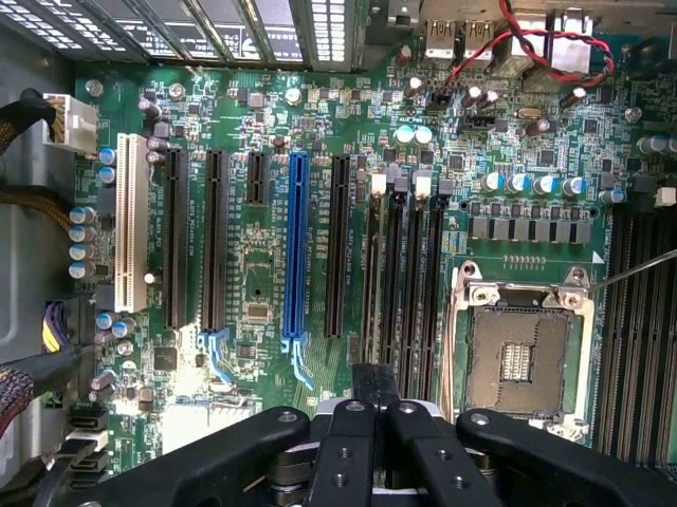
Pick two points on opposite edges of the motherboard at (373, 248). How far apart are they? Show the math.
True size: about 26.9 cm
Opposite edges: (72, 268), (610, 234)
Apparent size = sqrt((610 - 72)^2 + (268 - 234)^2) = 539 px
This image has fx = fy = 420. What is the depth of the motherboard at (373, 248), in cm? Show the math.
Distance from the camera = focal length * true size / apparent size = 420 * 26.9 / 539 = 21.0 cm
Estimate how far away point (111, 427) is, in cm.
21.5
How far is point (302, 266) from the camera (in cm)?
20.6
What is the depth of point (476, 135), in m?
0.206
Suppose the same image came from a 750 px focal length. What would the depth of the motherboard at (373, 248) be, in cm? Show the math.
Distance from the camera = focal length * true size / apparent size = 750 * 26.9 / 539 = 37.4 cm
